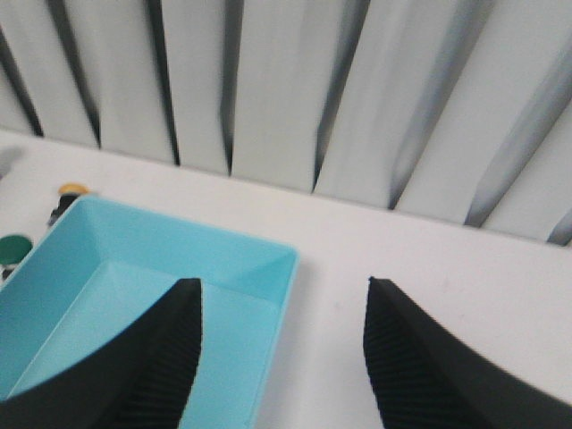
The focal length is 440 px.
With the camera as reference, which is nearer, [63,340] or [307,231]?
[63,340]

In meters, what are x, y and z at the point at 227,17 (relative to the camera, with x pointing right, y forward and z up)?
(-0.061, 0.486, 0.205)

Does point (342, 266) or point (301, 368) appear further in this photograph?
point (342, 266)

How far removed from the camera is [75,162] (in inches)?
25.33

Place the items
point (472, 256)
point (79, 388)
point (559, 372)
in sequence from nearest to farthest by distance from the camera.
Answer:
point (79, 388)
point (559, 372)
point (472, 256)

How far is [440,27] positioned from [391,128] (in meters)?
0.126

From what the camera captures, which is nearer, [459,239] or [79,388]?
[79,388]

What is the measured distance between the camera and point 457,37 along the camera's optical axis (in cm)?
47.1

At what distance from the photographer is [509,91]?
454 millimetres

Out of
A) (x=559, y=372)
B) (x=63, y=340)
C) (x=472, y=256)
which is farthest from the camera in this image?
(x=472, y=256)

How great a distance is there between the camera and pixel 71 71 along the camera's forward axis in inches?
22.69

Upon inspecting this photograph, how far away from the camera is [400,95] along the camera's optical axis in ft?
1.641

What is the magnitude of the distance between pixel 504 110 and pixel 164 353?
48.0 centimetres

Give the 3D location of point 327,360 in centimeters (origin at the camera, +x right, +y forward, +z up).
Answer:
(4.7, 46.9, -16.6)

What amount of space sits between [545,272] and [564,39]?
313mm

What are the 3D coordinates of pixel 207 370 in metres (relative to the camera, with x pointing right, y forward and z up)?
(-0.076, 0.445, -0.167)

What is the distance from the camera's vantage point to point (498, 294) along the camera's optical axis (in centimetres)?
55.5

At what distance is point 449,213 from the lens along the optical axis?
617 mm

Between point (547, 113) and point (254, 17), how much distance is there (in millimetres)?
346

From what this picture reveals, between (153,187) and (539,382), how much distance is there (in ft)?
1.744

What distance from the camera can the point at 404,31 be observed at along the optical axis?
17.19 inches

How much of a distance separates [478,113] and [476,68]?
0.172 feet

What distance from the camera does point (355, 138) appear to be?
1.778ft
